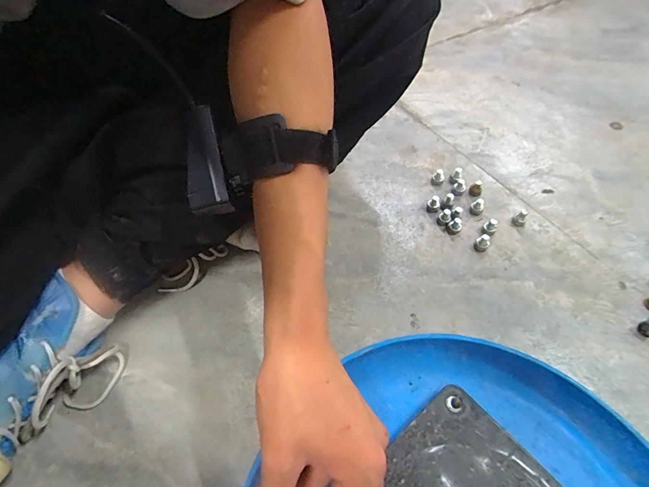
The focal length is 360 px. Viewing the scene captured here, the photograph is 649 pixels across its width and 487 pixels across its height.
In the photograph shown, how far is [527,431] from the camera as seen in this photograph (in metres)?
0.274

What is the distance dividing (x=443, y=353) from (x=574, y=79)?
54.5cm

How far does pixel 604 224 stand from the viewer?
0.400 meters

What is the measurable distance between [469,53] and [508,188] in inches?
13.63

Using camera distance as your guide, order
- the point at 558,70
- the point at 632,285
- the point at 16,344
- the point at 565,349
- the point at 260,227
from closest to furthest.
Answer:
the point at 260,227
the point at 16,344
the point at 565,349
the point at 632,285
the point at 558,70

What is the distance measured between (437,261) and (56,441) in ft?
1.203

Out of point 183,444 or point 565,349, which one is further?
point 565,349

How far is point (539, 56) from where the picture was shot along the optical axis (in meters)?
0.619

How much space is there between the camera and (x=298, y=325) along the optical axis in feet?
0.671

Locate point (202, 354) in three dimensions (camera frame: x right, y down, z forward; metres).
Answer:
(-0.108, 0.099, 0.319)

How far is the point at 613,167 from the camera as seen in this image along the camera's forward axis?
453 millimetres

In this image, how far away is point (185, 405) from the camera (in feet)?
0.961

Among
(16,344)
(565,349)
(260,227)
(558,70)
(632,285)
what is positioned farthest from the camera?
(558,70)

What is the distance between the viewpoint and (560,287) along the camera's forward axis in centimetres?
35.4

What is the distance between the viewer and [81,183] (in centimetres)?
27.5

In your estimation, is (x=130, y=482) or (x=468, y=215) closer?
(x=130, y=482)

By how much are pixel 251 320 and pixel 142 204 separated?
0.139 metres

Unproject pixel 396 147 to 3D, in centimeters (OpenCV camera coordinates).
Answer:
(9.6, -12.9, 48.1)

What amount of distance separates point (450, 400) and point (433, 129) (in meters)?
0.371

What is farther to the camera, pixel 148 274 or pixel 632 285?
pixel 632 285

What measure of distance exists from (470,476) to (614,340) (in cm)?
19.6

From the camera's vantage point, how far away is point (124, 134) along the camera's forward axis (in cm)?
27.3

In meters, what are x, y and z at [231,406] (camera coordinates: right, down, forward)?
(-0.076, 0.133, 0.294)
